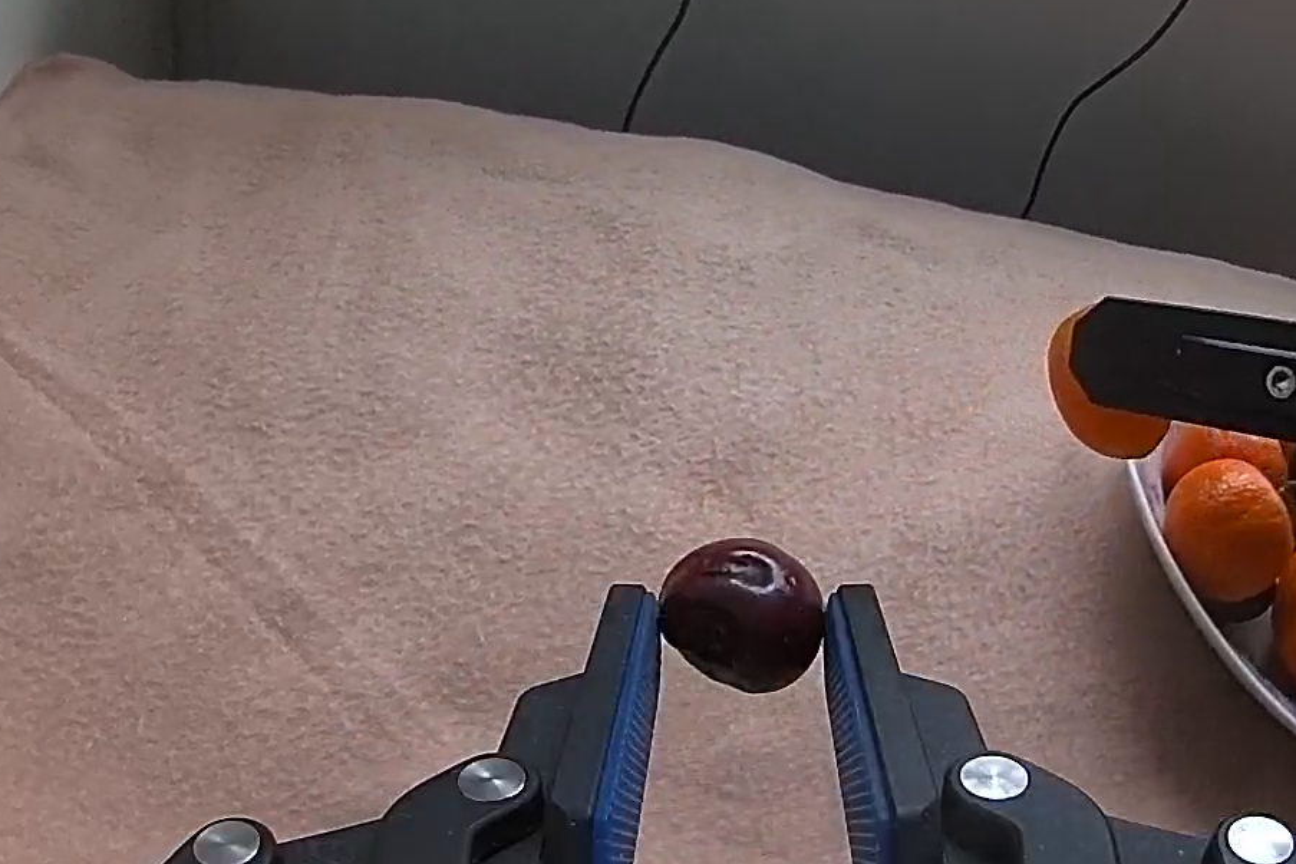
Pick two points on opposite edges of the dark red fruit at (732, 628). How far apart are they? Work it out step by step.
Physical span ≈ 2.1 cm
Edge pixels: (704, 676), (781, 548)
Apparent span = sqrt((781 - 704)^2 + (676 - 548)^2) = 149 px
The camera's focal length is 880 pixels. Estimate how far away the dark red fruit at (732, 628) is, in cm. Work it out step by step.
Depth = focal length * physical span / apparent span = 880 * 2.1 / 149 = 12.4 cm
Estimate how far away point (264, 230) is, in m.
0.230
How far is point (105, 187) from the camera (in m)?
0.220
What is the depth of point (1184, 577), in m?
0.195
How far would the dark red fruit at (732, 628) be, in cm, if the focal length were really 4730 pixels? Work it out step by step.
Depth = focal length * physical span / apparent span = 4730 * 2.1 / 149 = 66.7 cm
